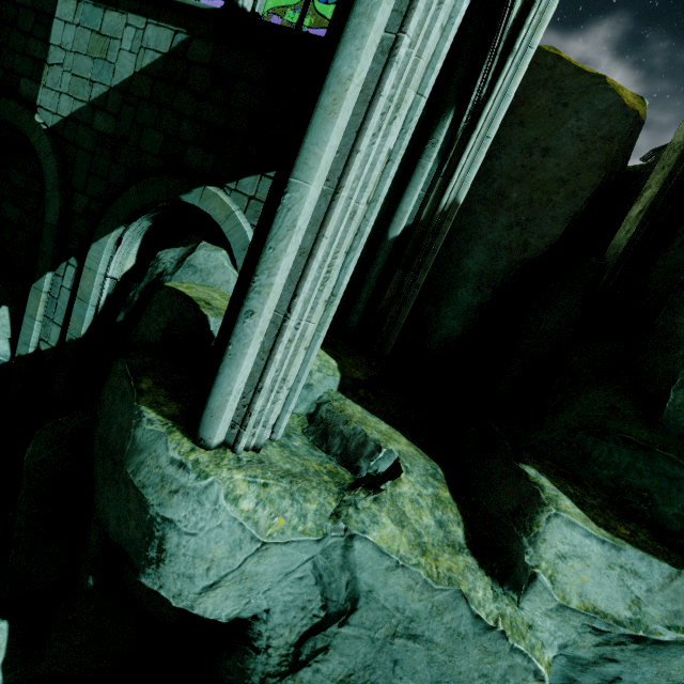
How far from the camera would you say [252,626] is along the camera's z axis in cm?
268

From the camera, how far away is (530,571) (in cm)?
242

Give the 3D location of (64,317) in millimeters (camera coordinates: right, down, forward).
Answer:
(-5848, -507, 7211)

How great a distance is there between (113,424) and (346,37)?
3482 millimetres

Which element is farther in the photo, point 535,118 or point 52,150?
point 52,150

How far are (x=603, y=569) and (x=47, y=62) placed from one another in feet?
37.0

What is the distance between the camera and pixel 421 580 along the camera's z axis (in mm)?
2369

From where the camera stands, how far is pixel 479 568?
8.47 feet

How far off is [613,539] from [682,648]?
2.05ft

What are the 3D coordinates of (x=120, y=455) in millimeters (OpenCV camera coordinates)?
(-1811, 930, 2793)

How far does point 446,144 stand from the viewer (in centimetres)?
464

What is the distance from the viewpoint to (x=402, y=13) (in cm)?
202

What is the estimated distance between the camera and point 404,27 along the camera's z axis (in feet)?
6.55

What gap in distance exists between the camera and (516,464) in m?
3.21

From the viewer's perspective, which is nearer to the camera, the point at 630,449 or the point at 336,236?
the point at 336,236

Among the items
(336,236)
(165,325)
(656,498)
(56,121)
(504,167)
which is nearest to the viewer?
(336,236)

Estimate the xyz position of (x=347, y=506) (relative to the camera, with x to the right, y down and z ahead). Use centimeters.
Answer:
(4, 124, 259)

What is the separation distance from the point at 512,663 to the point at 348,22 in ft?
13.3

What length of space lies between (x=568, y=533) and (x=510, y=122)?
5738mm

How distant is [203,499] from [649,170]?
697cm

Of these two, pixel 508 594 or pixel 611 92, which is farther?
pixel 611 92

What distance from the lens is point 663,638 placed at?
2193mm

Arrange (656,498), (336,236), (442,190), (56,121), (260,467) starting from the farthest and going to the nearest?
(56,121) → (442,190) → (656,498) → (260,467) → (336,236)
